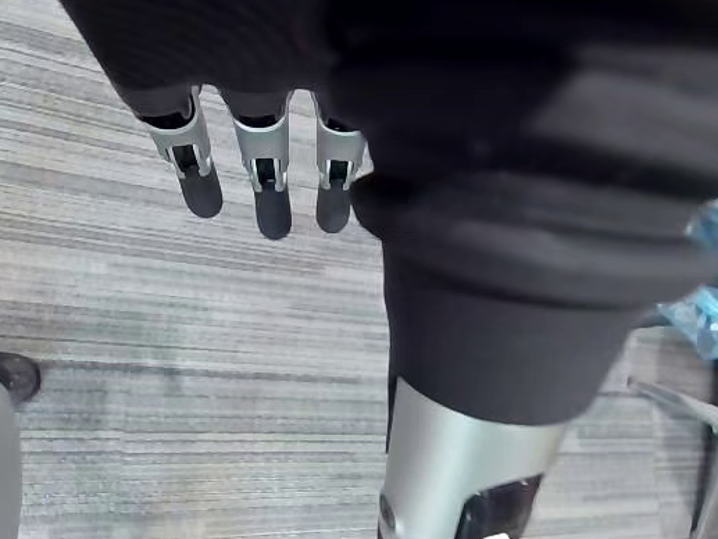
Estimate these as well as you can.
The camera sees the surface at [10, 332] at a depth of 45.5 cm.
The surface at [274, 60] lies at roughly 7.3 cm from the camera.
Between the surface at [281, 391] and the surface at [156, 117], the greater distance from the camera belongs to the surface at [281, 391].
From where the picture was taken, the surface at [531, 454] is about 7.1 cm away.
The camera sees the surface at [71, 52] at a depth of 52.8 cm.
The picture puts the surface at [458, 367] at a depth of 6.3 cm.
